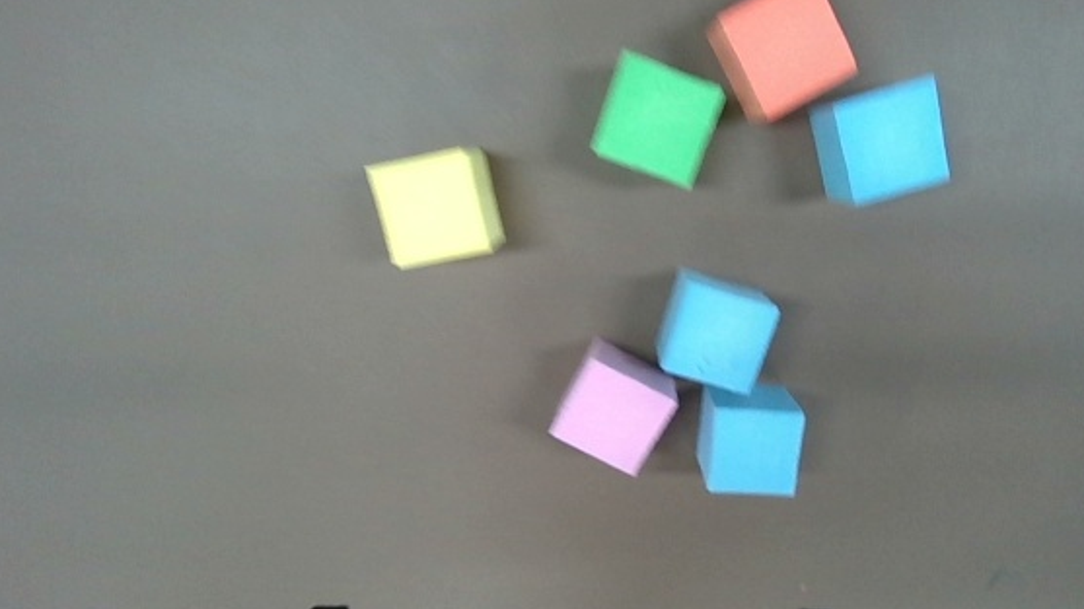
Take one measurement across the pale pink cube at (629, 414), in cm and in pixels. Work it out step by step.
Physical size ≈ 6.9 cm
Endpoints: (571, 385), (663, 432)
Apparent size = sqrt((663 - 571)^2 + (432 - 385)^2) = 103 px
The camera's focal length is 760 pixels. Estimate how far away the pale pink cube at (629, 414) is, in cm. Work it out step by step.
Distance from the camera = focal length * physical size / apparent size = 760 * 6.9 / 103 = 50.9 cm
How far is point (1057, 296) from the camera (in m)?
0.547
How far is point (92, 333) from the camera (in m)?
0.543
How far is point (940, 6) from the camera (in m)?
0.494
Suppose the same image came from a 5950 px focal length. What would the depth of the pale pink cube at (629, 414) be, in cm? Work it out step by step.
Distance from the camera = focal length * physical size / apparent size = 5950 * 6.9 / 103 = 398.6 cm
